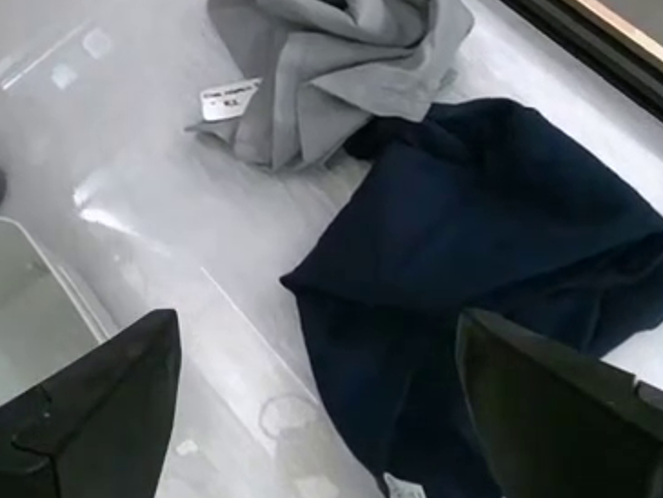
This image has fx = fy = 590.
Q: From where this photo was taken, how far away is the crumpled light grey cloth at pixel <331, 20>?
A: Around 34.1 cm
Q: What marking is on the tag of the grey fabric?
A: The white tag has small dark printing on it.
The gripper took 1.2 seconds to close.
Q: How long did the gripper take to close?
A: 1.2 seconds
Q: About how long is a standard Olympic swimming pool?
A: A standard Olympic swimming pool is 50 metres long.
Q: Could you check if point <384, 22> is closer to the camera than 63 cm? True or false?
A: True
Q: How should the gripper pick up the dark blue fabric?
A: Pinch a raised fold and lift it slowly so that it doesn't drag other things along.
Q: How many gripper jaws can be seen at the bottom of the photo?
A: Two gripper jaws can be seen.
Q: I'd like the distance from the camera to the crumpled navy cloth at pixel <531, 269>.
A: Around 30.2 cm
